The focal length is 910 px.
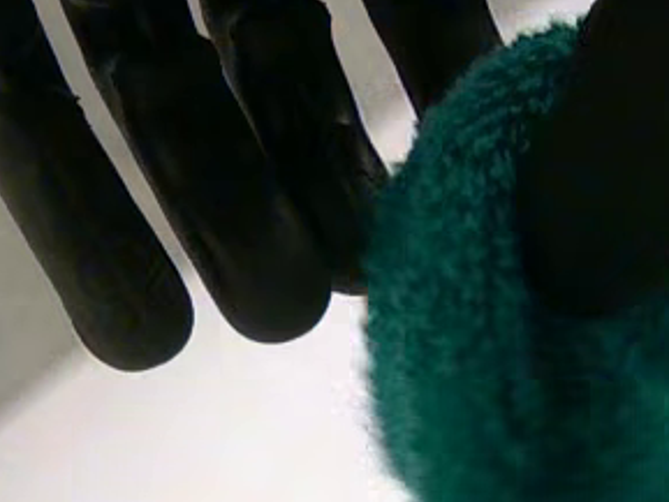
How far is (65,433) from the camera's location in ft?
1.884

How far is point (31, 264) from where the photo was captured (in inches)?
27.39

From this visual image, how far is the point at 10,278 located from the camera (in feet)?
2.263

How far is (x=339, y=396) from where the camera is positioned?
0.421 metres

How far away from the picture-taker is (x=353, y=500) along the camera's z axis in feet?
1.130

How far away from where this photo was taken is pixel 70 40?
2.309ft
